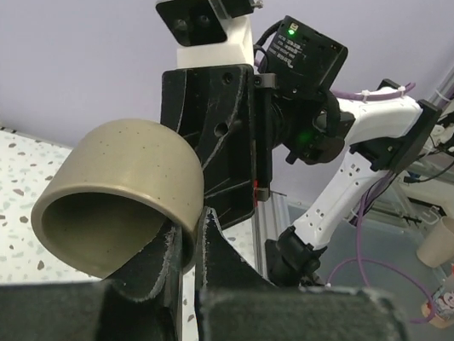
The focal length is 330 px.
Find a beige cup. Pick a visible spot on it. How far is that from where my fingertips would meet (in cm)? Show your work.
Where the fingertips would meet: at (194, 212), depth ≈ 14.8 cm
Beige cup: at (131, 176), depth ≈ 11.5 cm
Ahead = object depth − fingertip depth = 11.5 − 14.8 = -3.3 cm
Right of the fingertips ≈ -2.0 cm
Down from the fingertips ≈ -1.8 cm
Straight-line distance = √(ahead² + right² + down²) = √((-3.3)² + (-2.0)² + (-1.8)²) = 4.3 cm
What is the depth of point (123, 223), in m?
0.16
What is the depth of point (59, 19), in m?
0.75
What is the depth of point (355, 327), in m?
0.03
